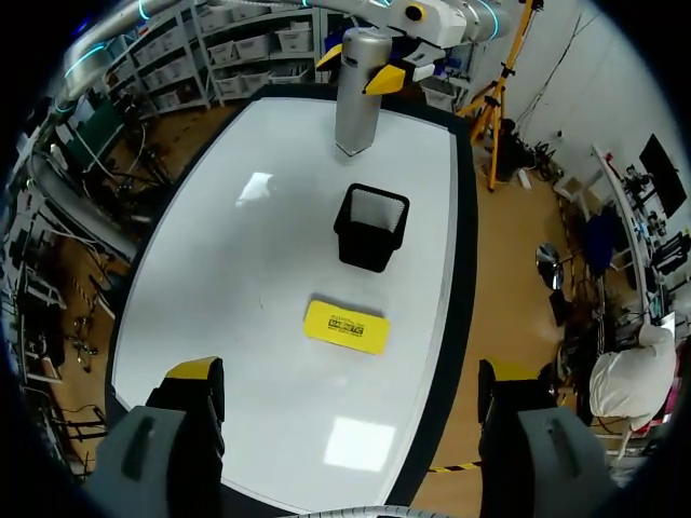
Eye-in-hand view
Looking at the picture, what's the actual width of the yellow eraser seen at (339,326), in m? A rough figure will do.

0.05m

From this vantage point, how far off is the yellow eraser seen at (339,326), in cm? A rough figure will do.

29cm

